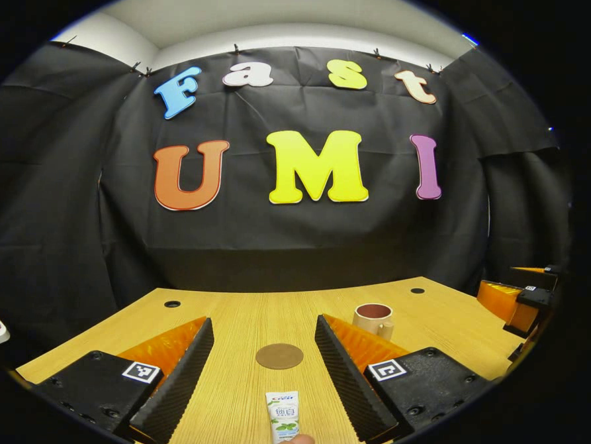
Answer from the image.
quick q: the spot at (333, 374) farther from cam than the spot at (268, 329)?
no

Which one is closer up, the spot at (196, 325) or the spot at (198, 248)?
spot at (196, 325)

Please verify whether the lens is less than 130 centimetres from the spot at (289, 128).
yes

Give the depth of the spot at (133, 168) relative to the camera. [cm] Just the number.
59.2

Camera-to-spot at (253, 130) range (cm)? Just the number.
69.9

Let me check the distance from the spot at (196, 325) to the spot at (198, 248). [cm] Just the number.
58.2

